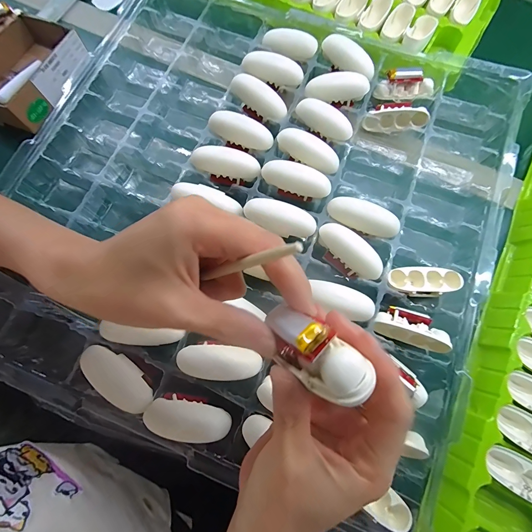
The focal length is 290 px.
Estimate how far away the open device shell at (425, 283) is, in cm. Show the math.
Edges: (387, 281), (464, 281)
Physical span ≈ 7.0 cm
Span in pixels = 464 − 387 = 77 px
Depth = focal length × physical span / span in pixels = 290 × 7.0 / 77 = 26.4 cm
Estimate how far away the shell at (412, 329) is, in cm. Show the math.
Edges: (374, 319), (452, 344)
Physical span ≈ 7.2 cm
Span in pixels = √((452 − 374)² + (344 − 319)²) = 82 px
Depth = focal length × physical span / span in pixels = 290 × 7.2 / 82 = 25.5 cm
